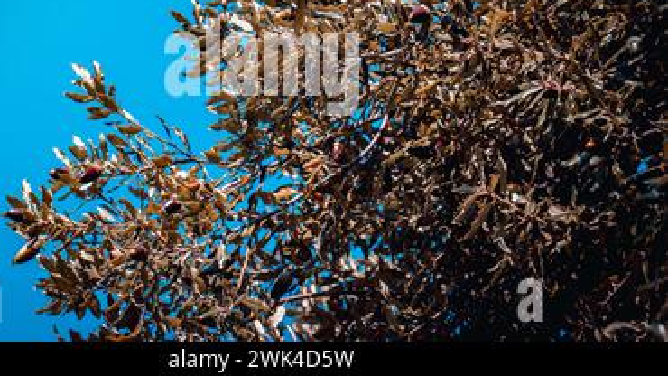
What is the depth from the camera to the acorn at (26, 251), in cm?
378.7
